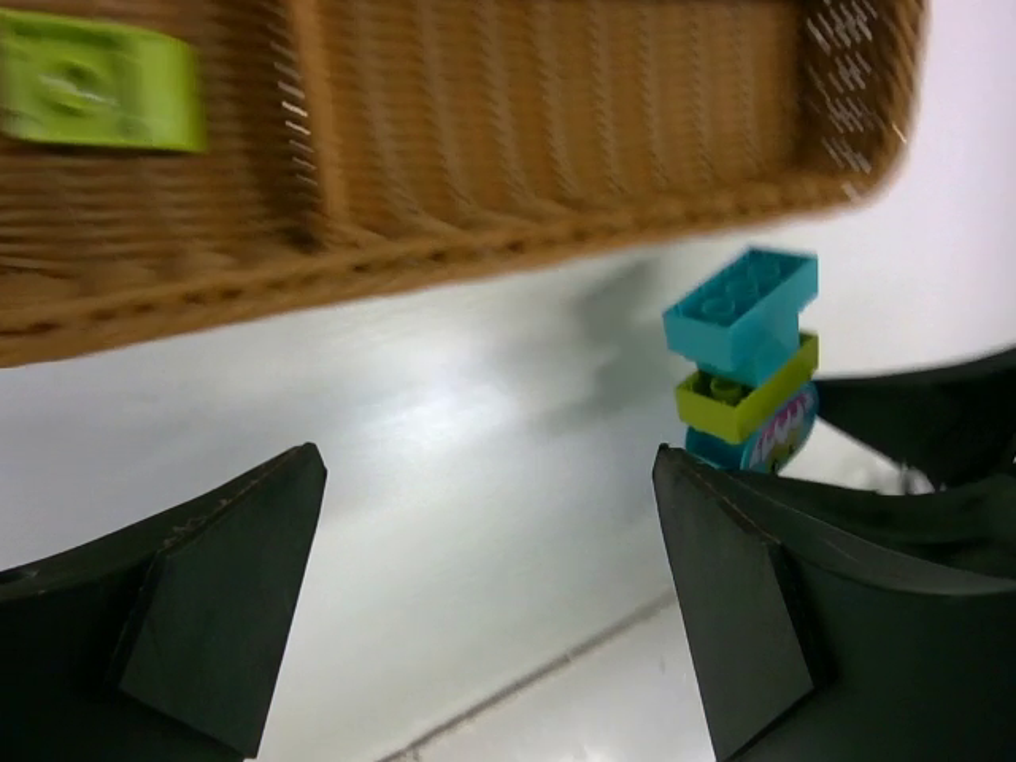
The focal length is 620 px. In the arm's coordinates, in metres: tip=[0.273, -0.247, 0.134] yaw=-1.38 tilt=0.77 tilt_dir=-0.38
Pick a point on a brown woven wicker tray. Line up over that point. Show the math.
Brown woven wicker tray: pixel (404, 143)
Where the gripper would land: (353, 362)
Error right in the image ≈ 0.023 m
Error up in the image ≈ 0.086 m
Image right, in the arm's axes = (cos(yaw), sin(yaw)) = (cos(-1.38), sin(-1.38)) = (0.190, -0.982)
Image up, in the arm's axes = (-sin(yaw), cos(yaw)) = (0.982, 0.190)
Move = error right × image right + error up × image up = 0.023 × (0.190, -0.982) + 0.086 × (0.982, 0.190) = (0.089, -0.006) m
Target = tip + move = (0.273, -0.247) + (0.089, -0.006) = (0.362, -0.253) m
Distance to move = √(0.089² + (-0.006)²) = 0.089 m
Lined up already (within 0.02 m)? 0.089 ≥ 0.02, so no
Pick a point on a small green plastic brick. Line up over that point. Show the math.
Small green plastic brick: pixel (721, 408)
Where the gripper would land: (353, 362)
Error right in the image ≈ 0.134 m
Error up in the image ≈ -0.020 m
Image right, in the arm's axes = (cos(yaw), sin(yaw)) = (cos(-1.38), sin(-1.38)) = (0.190, -0.982)
Image up, in the arm's axes = (-sin(yaw), cos(yaw)) = (0.982, 0.190)
Move = error right × image right + error up × image up = 0.134 × (0.190, -0.982) + (-0.020) × (0.982, 0.190) = (0.006, -0.135) m
Target = tip + move = (0.273, -0.247) + (0.006, -0.135) = (0.279, -0.382) m
Distance to move = √(0.006² + (-0.135)²) = 0.135 m
Lined up already (within 0.02 m)? 0.135 ≥ 0.02, so no
